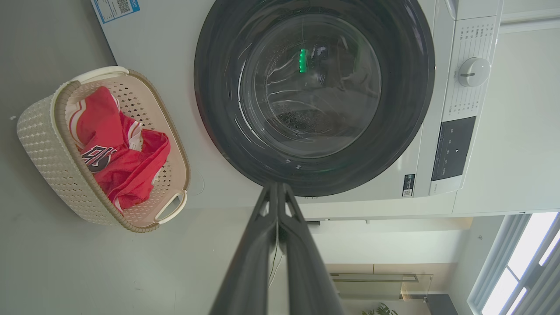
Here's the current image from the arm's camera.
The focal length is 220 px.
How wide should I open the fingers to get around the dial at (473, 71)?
0.059m

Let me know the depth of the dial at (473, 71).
0.422m

